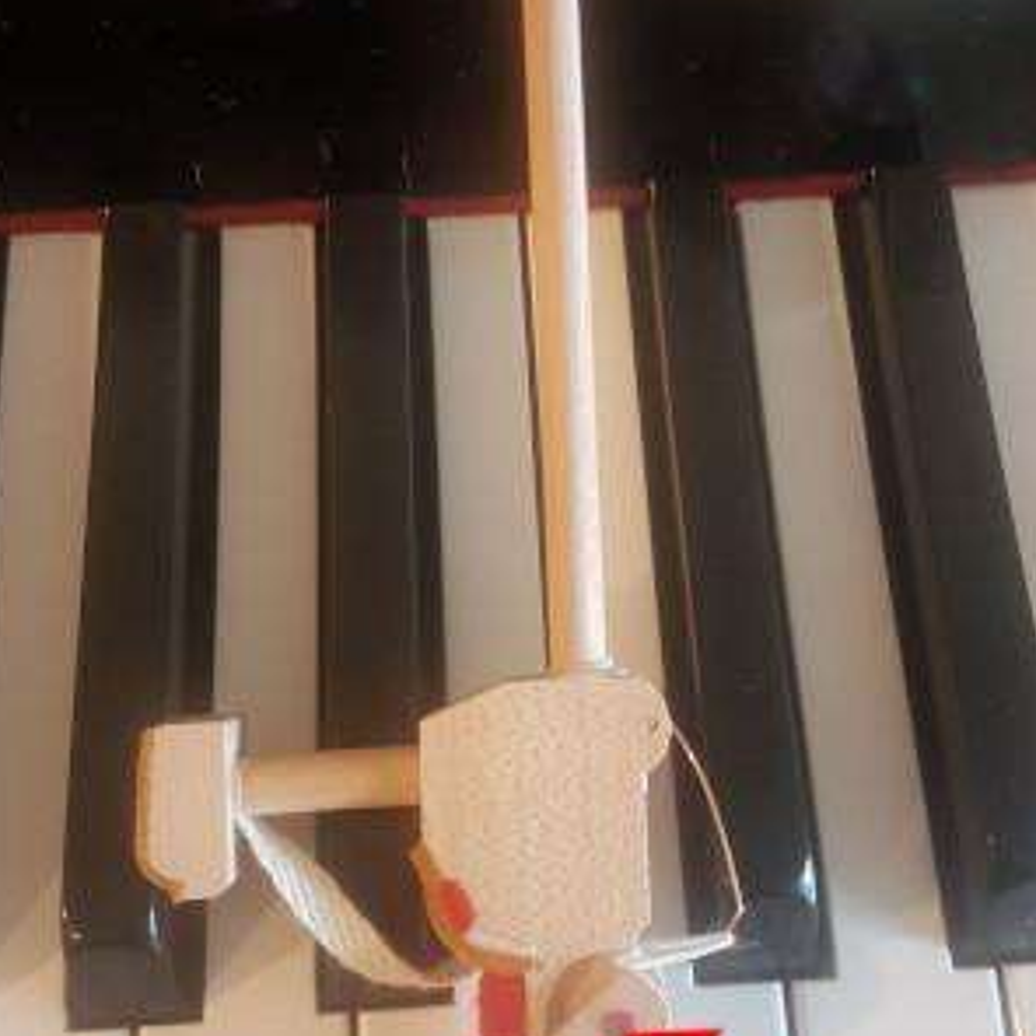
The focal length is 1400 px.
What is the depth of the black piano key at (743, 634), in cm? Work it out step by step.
Opposite edges: (662, 186), (768, 982)
Actual size ≈ 9.4 cm
Size in pixels = √((768 − 662)² + (982 − 186)²) = 803 px
Depth = focal length × actual size ÷ size in pixels = 1400 × 9.4 ÷ 803 = 16.4 cm
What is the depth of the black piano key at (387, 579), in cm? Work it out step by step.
Opposite edges: (387, 200), (382, 934)
Actual size ≈ 8.5 cm
Size in pixels = √((387 − 382)² + (934 − 200)²) = 734 px
Depth = focal length × actual size ÷ size in pixels = 1400 × 8.5 ÷ 734 = 16.2 cm
